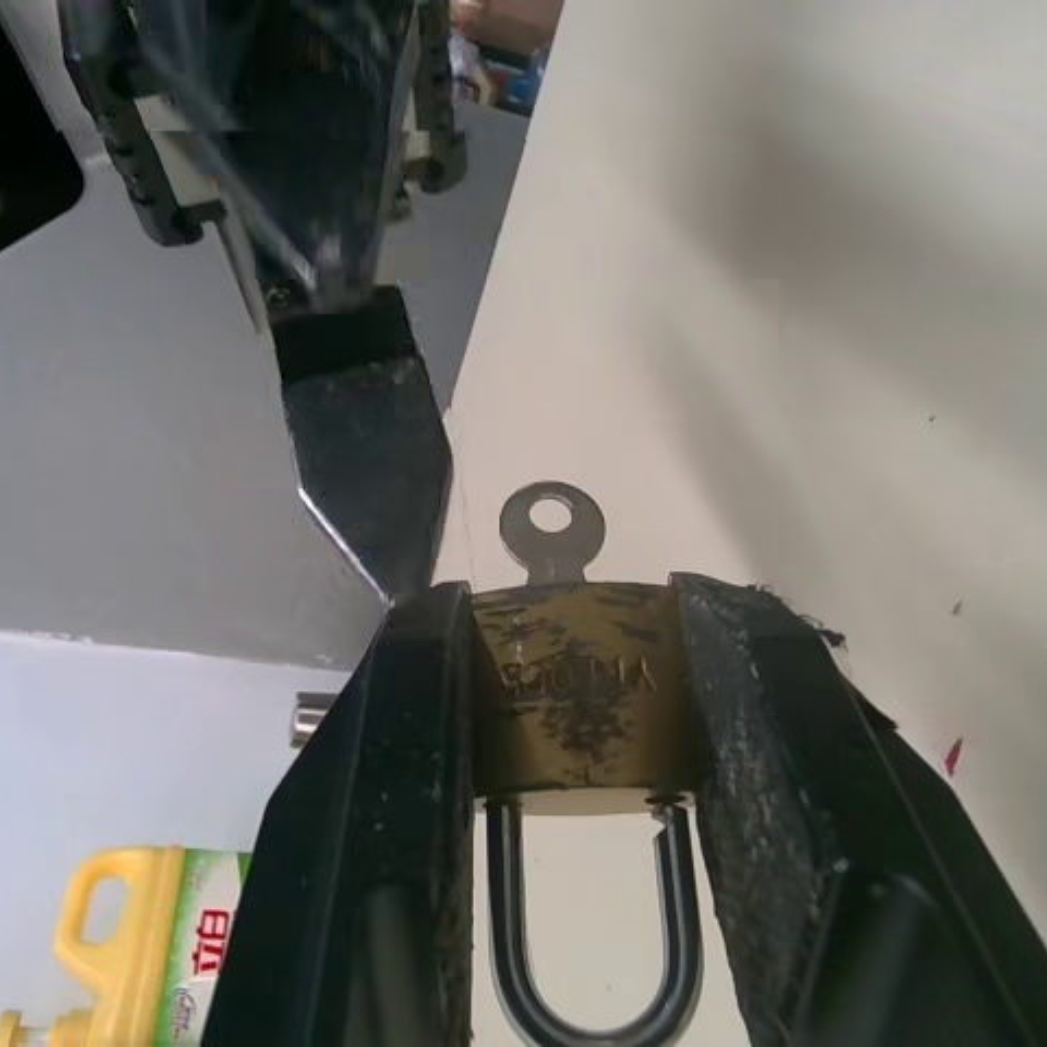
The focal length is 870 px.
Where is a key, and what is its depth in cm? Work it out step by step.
Pixel: (552, 531)
Edges: (500, 532), (605, 532)
Size in the image = 605 − 500 = 105 px
True size ≈ 1.6 cm
Depth = focal length × true size ÷ size in the image = 870 × 1.6 ÷ 105 = 13.3 cm
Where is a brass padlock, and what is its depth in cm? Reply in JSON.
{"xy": [583, 699], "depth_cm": 8.6}
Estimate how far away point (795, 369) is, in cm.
22.0
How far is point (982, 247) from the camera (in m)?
0.164
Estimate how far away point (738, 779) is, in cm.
7.4
